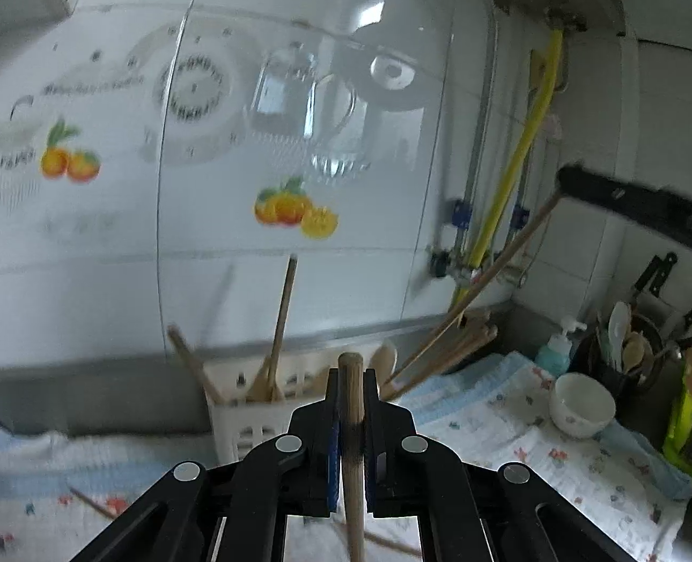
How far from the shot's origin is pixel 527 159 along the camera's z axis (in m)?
0.47

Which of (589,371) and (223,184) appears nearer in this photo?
(223,184)

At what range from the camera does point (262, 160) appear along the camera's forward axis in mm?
308

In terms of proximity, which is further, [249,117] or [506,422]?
[506,422]

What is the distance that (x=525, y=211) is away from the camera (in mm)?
484

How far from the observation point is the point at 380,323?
0.47m

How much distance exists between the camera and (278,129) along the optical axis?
0.995 feet

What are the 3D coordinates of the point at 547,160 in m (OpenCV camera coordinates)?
(0.409, -0.253, 0.555)

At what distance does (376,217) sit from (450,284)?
7.88 inches

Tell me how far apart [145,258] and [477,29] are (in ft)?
1.80

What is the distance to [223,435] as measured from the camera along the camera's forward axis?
0.778 feet

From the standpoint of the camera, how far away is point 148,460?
276 mm

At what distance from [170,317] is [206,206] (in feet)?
0.40

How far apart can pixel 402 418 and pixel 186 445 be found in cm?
33.3

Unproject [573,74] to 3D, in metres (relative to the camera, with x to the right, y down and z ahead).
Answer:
(0.459, -0.430, 0.456)

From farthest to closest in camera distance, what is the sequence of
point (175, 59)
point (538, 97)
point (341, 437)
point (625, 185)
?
point (538, 97)
point (175, 59)
point (625, 185)
point (341, 437)

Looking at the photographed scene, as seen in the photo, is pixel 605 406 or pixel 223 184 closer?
pixel 223 184

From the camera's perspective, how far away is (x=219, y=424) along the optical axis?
0.23m

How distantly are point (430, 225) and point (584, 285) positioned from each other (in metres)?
0.35

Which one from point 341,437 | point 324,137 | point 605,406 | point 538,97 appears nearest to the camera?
point 341,437

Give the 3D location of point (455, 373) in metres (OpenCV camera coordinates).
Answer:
(0.202, 0.170, 0.573)

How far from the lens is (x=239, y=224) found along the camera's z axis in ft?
1.05

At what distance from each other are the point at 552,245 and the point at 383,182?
411 millimetres
